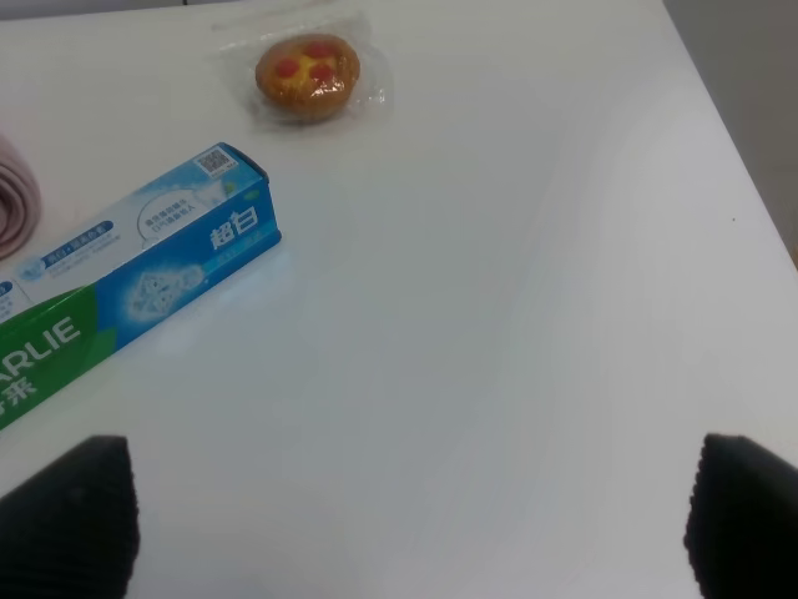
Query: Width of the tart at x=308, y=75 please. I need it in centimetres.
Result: 7.1 cm
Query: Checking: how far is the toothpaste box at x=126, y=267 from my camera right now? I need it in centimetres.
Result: 40.0 cm
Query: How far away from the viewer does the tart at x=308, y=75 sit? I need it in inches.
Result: 20.4 in
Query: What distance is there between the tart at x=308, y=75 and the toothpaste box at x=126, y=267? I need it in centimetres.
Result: 19.9 cm
